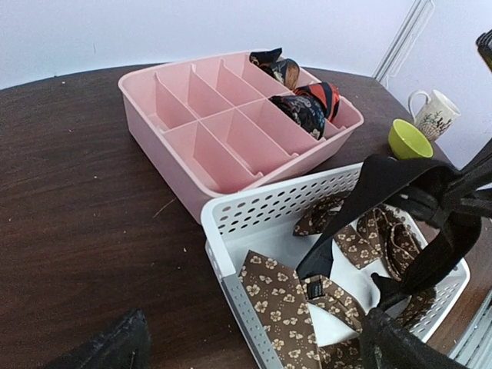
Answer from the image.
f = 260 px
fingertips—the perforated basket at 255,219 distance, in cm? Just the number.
18.5
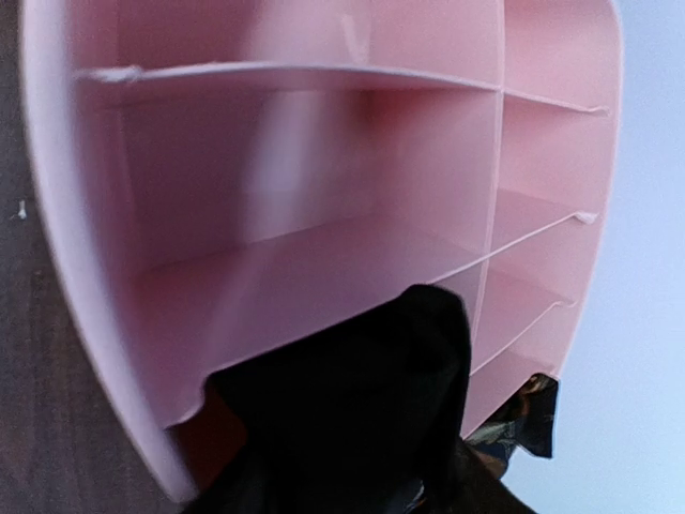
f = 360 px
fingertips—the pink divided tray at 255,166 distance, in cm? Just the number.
10.4
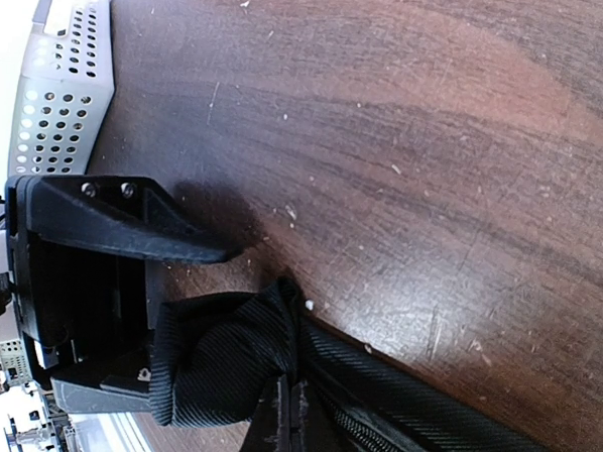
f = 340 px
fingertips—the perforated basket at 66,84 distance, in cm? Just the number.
25.3
